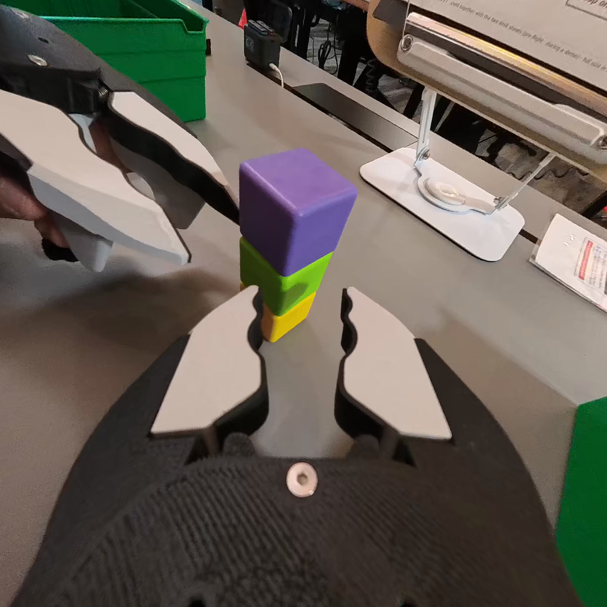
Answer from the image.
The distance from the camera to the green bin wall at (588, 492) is 16.7 cm.
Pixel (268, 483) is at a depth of 5.0 cm.
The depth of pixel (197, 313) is 20.6 cm.
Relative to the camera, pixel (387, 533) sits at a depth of 4.4 cm.
